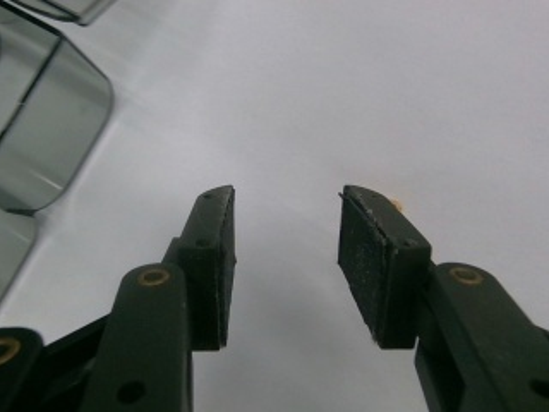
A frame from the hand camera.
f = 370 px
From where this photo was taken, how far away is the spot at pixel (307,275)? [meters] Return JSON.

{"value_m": 0.15}

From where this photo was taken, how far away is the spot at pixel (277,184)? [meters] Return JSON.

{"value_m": 0.15}

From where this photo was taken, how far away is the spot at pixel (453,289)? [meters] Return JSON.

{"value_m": 0.07}

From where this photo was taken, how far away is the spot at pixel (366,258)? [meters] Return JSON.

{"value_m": 0.08}

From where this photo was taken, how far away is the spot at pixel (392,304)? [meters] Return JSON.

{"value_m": 0.08}

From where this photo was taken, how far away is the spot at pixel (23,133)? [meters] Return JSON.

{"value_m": 0.16}

